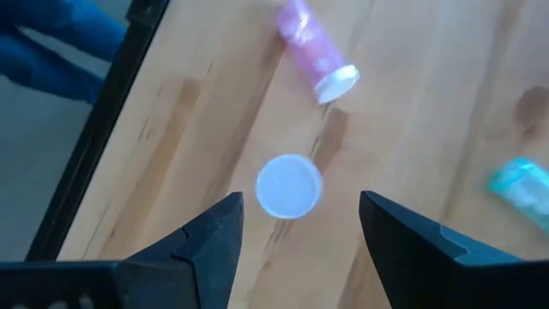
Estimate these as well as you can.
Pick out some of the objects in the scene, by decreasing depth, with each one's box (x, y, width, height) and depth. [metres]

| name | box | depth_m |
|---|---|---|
| white round cap | [315, 65, 44, 40] | 0.159 |
| purple glitter tube | [276, 0, 83, 105] | 0.157 |
| teal glitter tube | [488, 157, 61, 75] | 0.147 |
| white round cap | [256, 154, 67, 65] | 0.113 |

